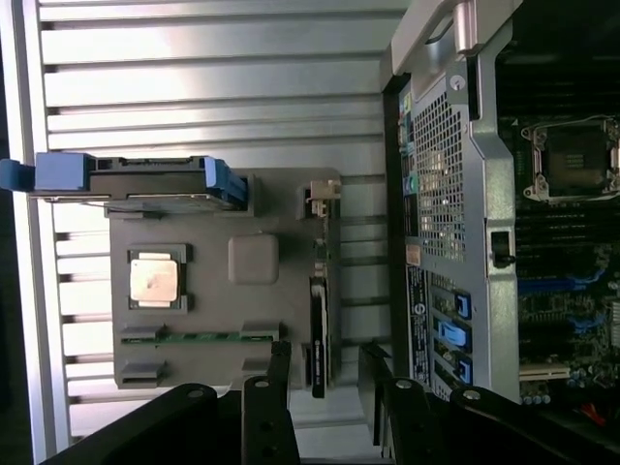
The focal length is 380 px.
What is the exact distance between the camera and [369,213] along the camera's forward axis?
0.373 m

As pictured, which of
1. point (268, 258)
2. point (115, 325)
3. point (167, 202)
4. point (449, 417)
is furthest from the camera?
point (115, 325)

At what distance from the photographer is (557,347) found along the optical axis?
0.361 meters

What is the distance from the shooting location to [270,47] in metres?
0.366

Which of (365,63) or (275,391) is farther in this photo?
(365,63)

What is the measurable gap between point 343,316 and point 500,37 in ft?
0.855

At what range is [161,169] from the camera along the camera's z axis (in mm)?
212

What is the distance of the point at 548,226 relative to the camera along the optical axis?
14.07 inches

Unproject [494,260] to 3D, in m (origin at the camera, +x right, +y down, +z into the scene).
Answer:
(0.101, 0.013, 0.206)

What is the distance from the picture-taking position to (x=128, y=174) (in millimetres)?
212

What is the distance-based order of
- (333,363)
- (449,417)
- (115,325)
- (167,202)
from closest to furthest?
1. (449,417)
2. (167,202)
3. (333,363)
4. (115,325)

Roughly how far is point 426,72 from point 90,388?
1.363ft

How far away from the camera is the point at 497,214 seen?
205 millimetres

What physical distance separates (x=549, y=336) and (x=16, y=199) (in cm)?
52.7

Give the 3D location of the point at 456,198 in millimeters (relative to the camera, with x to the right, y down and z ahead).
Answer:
(94, -25, 241)

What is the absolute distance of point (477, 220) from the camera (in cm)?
21.4

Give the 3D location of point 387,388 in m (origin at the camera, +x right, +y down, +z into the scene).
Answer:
(0.021, 0.041, 0.103)

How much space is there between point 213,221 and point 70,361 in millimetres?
200

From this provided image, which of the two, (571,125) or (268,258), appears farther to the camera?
(571,125)

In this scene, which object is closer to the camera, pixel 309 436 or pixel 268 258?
pixel 268 258

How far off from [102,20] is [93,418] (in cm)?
38.6

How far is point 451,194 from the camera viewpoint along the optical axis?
9.77 inches

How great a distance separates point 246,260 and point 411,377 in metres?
0.227
